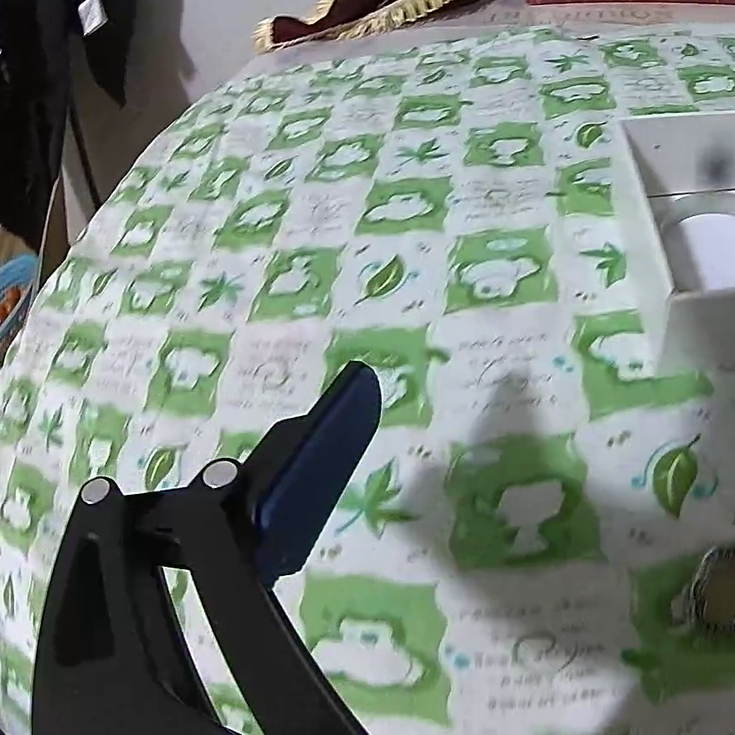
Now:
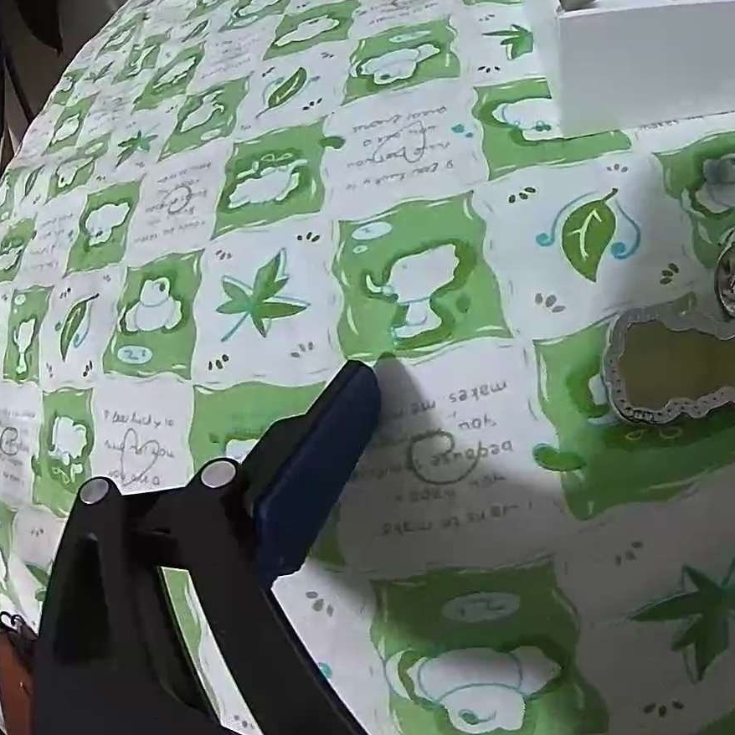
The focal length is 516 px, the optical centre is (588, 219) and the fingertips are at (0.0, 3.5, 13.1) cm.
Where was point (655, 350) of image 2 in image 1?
[726, 581]
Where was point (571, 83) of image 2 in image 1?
[670, 345]
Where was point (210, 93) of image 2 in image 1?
[300, 256]
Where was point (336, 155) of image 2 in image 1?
[443, 371]
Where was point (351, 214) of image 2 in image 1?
[460, 437]
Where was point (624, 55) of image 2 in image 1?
[719, 328]
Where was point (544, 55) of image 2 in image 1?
[638, 288]
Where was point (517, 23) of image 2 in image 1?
[610, 242]
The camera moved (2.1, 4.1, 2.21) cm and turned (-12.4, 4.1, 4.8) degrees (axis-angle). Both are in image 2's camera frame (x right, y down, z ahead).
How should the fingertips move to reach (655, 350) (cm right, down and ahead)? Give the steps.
In image 1: (726, 581)
Lens distortion: too large to triangulate
Depth by eye ≈ 11.4 cm
Right of the camera = (x − centre x) × depth / focal length = (655 − 588) × 11.4 / 516 = 1.5 cm
Down from the camera = (y − centre y) × depth / focal length = (350 − 219) × 11.4 / 516 = 2.9 cm
Offset = (right, down, depth) − fingertips = (1.5, 2.9, 11.4) − (0.0, 3.5, 13.1) = (1.5, -0.6, -1.7) cm
Between the fingers? yes
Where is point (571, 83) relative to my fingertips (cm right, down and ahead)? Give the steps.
In image 1: (670, 345)
Lens distortion: small
Corrected for the turn = (670, 345) rotated by (12.4, -4.1, -4.8) degrees = (636, 225)
Shift in y = 225 − 83 = 142 px
Pixels from centre = 225 − 219 = 6 px
Depth = (focal length × move down − pixels from centre × move ahead) / shift = (516 × 4.1 − 6 × 2.21) / 142 = (2115.6 − 13.26) / 142 = 2102.34 / 142 = 14.8 cm
Right of the camera = (x − centre x) × depth / focal length = (571 − 588) × 14.8 / 516 = -0.5 cm
Down from the camera = (y − centre y) × depth / focal length = (83 − 219) × 14.8 / 516 = -3.9 cm
Offset = (right, down, depth) − fingertips = (-0.5, -3.9, 14.8) − (0.0, 3.5, 13.1) = (-0.5, -7.4, 1.7) cm
Between the fingers? no
